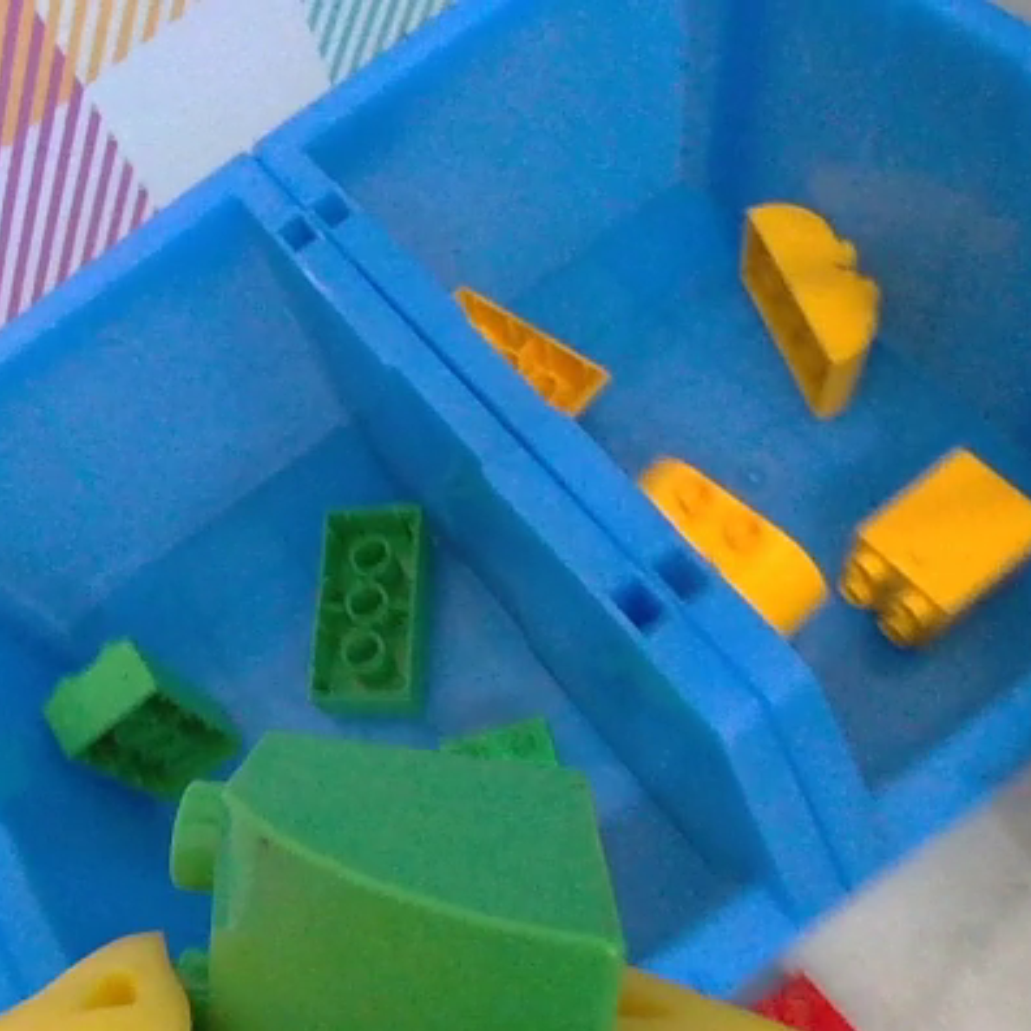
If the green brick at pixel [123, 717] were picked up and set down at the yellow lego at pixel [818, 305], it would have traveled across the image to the right.
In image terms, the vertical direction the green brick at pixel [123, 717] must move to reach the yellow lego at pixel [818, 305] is up.
